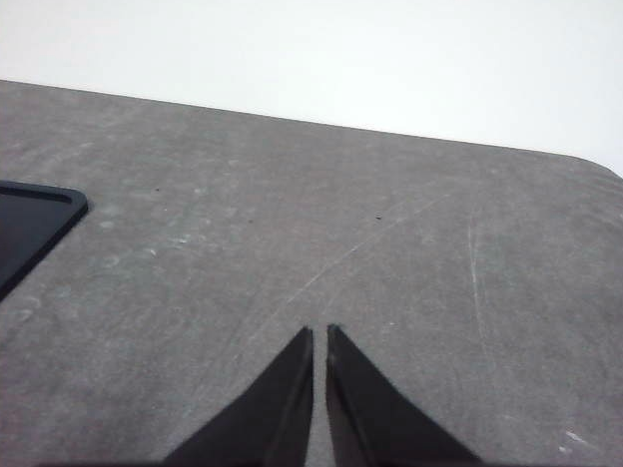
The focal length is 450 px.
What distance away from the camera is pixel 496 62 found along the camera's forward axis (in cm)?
63.6

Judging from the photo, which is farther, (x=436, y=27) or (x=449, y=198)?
(x=436, y=27)

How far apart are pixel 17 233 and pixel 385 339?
0.29m

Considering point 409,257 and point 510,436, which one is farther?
point 409,257

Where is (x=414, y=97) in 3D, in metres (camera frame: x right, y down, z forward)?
(0.154, -0.203, 0.670)

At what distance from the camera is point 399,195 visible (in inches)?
20.35

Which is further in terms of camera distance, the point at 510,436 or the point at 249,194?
the point at 249,194

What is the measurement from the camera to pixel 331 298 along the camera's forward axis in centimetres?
34.3

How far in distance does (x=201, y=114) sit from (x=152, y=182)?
23.9 centimetres

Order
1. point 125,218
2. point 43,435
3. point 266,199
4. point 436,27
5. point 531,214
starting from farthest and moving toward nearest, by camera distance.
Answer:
point 436,27 → point 531,214 → point 266,199 → point 125,218 → point 43,435

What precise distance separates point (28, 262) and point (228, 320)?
152 mm

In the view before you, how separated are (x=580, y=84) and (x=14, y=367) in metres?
0.73

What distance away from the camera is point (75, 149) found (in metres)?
0.51

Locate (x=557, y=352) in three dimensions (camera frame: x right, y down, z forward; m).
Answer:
(0.176, 0.085, 0.322)

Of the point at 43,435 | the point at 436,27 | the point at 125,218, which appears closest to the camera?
the point at 43,435

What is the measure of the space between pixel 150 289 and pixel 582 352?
0.32 m

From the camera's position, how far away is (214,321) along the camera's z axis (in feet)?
1.01

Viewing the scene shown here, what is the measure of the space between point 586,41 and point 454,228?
0.37 m

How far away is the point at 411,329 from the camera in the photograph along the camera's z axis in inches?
12.76

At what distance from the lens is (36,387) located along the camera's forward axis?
247 millimetres

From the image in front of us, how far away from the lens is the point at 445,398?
0.901 feet

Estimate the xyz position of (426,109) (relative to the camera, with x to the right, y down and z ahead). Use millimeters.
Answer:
(173, -187, 677)

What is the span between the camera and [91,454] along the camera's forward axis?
220 mm
